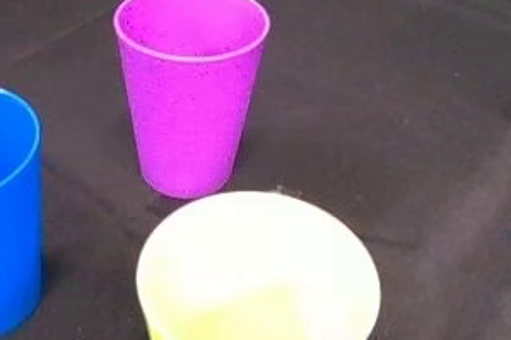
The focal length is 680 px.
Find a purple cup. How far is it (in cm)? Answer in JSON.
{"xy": [192, 36], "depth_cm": 31.4}
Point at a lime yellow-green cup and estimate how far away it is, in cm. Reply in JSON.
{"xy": [257, 284], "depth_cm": 21.1}
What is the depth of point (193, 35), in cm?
31.3
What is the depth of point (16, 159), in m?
0.252
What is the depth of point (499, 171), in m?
0.335
